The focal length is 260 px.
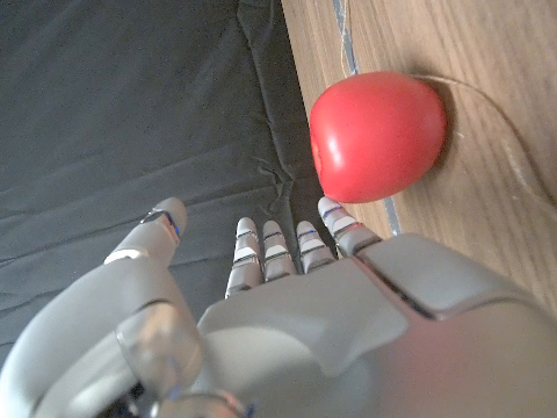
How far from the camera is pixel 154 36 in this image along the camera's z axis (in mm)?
599

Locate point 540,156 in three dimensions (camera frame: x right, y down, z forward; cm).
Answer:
(10.1, -1.9, 11.8)

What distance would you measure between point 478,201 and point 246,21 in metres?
0.616

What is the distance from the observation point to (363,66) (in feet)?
0.831

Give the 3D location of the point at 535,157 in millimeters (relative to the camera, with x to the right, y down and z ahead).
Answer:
(101, -19, 119)

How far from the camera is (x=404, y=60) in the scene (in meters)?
0.192

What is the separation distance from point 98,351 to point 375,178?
0.487ft

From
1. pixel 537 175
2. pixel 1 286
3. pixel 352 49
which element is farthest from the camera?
pixel 1 286

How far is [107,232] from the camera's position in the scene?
0.500 m

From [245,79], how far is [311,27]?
20.6cm

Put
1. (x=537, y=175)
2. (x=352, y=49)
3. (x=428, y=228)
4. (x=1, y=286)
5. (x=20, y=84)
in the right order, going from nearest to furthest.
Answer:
(x=537, y=175), (x=428, y=228), (x=352, y=49), (x=1, y=286), (x=20, y=84)

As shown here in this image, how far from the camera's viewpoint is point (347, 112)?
153 millimetres

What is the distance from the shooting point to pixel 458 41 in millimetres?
145

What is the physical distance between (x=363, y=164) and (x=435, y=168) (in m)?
0.060

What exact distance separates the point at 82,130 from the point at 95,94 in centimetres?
8.8

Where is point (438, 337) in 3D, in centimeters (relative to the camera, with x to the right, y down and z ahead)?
(3.1, 2.3, 5.5)

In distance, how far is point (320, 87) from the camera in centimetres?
40.5

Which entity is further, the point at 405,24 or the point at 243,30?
the point at 243,30

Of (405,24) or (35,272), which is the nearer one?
(405,24)

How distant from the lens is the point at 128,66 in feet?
1.923

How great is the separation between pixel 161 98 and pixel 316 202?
1.333 ft

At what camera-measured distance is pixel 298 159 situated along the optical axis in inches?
20.58

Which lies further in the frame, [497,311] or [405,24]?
[405,24]
